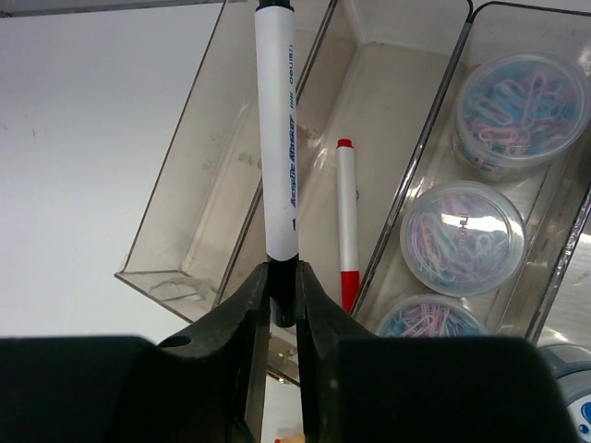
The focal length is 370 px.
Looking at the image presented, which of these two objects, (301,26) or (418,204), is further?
(301,26)

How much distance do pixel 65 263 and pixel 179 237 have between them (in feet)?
0.49

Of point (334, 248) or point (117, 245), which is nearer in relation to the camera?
point (334, 248)

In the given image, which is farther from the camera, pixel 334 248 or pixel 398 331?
pixel 334 248

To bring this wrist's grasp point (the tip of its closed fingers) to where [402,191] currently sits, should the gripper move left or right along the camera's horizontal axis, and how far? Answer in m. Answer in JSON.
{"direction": "right", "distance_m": 0.061}

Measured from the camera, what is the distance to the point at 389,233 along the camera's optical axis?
0.642 feet

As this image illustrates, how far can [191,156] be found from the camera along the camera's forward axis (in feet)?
0.88

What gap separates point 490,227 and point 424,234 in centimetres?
3.3

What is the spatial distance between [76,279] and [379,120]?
31.1cm

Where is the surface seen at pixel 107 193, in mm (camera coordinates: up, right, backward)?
(29, -180, -344)

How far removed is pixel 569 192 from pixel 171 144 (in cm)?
24.6

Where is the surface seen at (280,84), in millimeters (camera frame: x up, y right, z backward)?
(46, -6, -120)

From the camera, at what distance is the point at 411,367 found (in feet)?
0.10

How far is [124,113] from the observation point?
34.7cm

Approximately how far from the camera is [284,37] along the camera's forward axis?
0.386ft

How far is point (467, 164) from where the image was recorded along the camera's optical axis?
22.5 centimetres

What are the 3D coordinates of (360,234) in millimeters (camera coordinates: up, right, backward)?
(-7, 44, -254)

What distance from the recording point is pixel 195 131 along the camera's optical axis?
0.859 ft

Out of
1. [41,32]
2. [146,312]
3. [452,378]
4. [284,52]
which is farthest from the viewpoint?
[41,32]

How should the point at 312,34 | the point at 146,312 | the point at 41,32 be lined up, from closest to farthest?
the point at 312,34
the point at 146,312
the point at 41,32

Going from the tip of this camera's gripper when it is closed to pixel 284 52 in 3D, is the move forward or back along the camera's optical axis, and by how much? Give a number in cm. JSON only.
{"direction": "back", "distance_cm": 3.0}

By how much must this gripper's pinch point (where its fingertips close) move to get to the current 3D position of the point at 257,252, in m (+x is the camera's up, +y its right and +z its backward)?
(0.000, -0.021, -0.095)

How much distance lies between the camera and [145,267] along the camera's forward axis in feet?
0.88

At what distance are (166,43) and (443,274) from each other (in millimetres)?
314

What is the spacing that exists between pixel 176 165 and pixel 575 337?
27.1 centimetres

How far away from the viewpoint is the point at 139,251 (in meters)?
0.26

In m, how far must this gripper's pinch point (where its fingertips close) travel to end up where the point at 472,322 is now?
0.10
